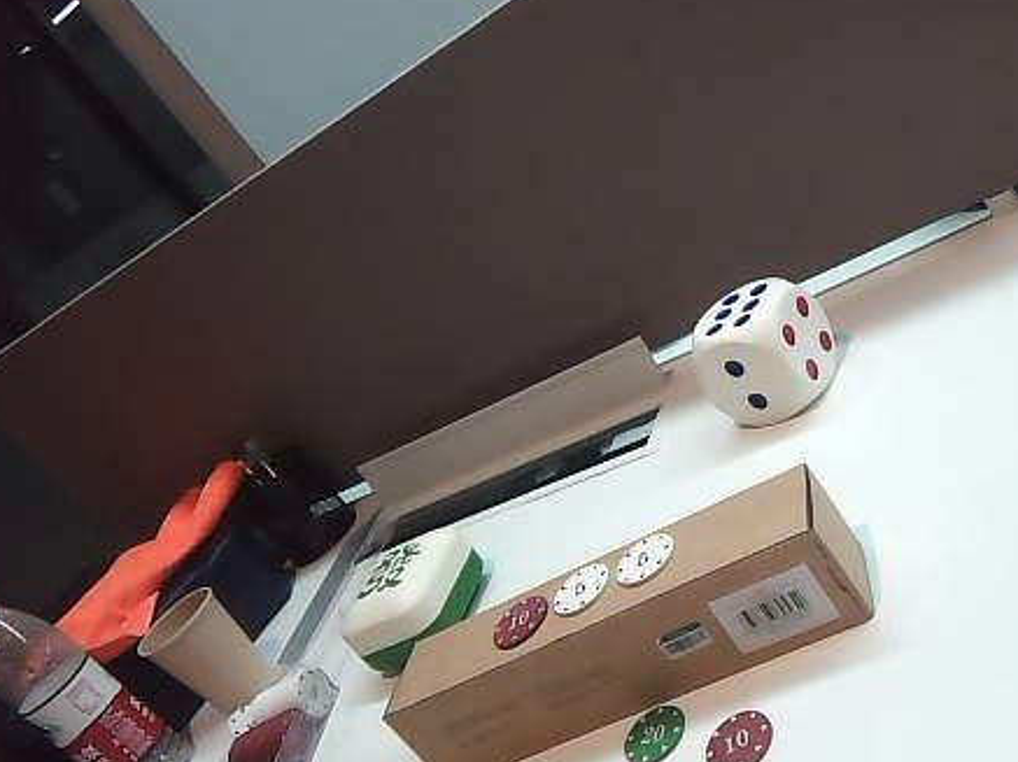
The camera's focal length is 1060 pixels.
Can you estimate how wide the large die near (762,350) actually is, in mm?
Approximately 108 millimetres.
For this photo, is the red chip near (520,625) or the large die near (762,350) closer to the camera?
Closer: the red chip
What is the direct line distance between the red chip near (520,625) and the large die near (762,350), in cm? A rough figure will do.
Around 26 centimetres.
